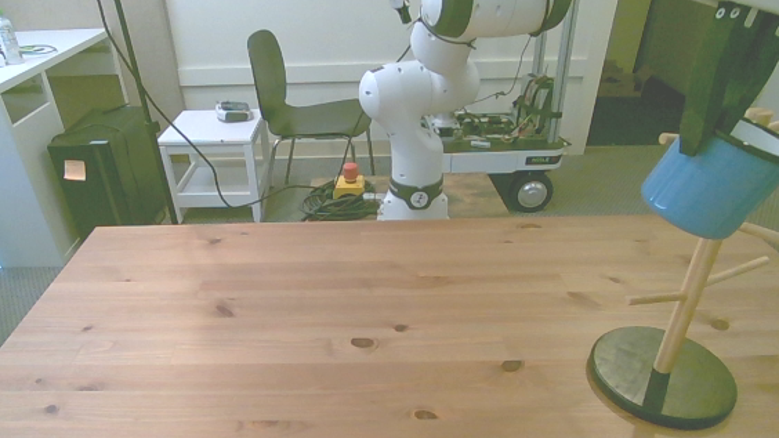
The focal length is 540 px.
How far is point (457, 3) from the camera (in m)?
0.72
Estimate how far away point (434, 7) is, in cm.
74.8
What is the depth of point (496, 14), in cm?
74.3
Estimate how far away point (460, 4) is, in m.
0.73
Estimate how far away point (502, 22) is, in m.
0.76
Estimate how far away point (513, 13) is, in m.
0.75
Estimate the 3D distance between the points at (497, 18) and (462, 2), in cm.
6.1
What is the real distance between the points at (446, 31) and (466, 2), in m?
0.05
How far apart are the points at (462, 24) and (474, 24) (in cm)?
1.9
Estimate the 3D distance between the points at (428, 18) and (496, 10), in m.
0.09
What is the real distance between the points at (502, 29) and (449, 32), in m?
0.07
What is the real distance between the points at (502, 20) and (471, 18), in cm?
4.5
